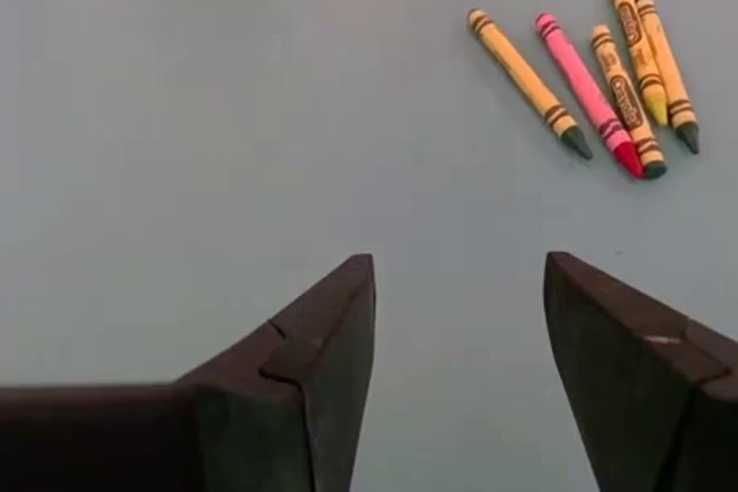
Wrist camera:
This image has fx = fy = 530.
- If things can only be pushed leftward in the camera's view, which of the yellow-orange crayon at (627, 102) or the yellowish crayon at (500, 48) should be pushed to widen the gap between them?
- the yellowish crayon
- Suppose a straight sweep across the picture passes the yellowish crayon at (500, 48) and then the yellow crayon at (649, 77). Does it end on the right or left side?
- right
- Suppose the image is mirrored so that its left and right trade places. Is the yellow-orange crayon at (627, 102) then on the left or right side?
- left
